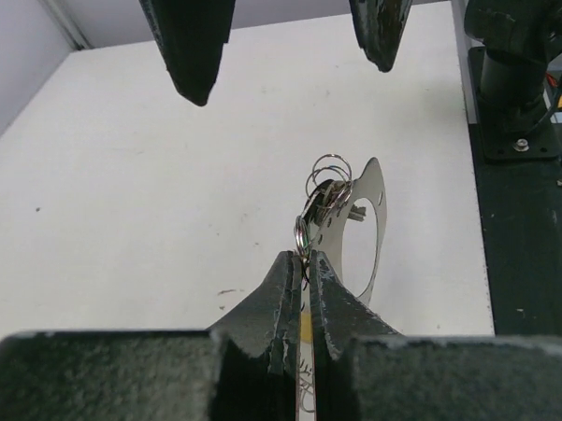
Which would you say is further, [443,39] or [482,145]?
[443,39]

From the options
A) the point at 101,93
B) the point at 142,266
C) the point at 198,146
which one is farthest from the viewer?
the point at 101,93

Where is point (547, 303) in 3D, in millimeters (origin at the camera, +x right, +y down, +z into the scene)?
(206, 72, 298)

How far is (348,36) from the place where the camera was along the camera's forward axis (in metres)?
0.60

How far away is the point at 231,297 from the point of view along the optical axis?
380 mm

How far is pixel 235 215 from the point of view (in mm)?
439

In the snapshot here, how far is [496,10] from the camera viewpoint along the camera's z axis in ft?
1.12

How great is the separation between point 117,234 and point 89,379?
468 mm

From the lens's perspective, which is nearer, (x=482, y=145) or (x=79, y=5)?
(x=482, y=145)

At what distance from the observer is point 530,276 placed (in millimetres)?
313

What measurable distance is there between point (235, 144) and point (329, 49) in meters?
0.22

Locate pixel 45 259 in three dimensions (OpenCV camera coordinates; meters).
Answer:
(-0.266, 0.055, 0.477)

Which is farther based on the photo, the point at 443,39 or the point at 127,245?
the point at 443,39

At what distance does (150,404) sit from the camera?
1.24 inches

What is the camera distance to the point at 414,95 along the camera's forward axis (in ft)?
1.58

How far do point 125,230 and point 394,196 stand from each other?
29.8cm

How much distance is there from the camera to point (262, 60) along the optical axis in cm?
61.5

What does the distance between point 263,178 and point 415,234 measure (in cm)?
18.2

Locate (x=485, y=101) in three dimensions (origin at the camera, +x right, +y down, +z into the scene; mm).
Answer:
(223, -119, 424)

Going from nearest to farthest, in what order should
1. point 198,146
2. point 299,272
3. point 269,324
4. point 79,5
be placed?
point 269,324, point 299,272, point 198,146, point 79,5

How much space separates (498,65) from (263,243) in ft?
0.96

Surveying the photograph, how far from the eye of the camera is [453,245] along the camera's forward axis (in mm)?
349

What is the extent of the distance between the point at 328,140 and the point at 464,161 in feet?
0.50
